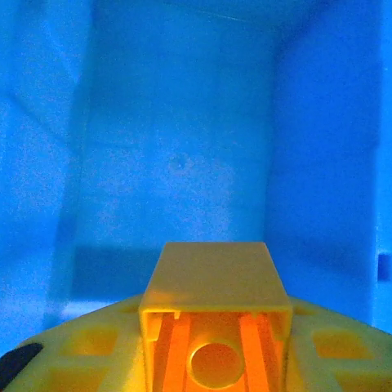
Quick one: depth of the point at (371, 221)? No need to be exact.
12 centimetres
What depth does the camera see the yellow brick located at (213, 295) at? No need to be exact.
7 centimetres
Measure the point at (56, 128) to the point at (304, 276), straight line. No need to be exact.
15 centimetres
